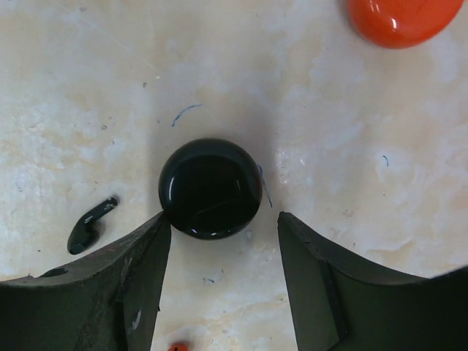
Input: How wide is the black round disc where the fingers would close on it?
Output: 1.9 in
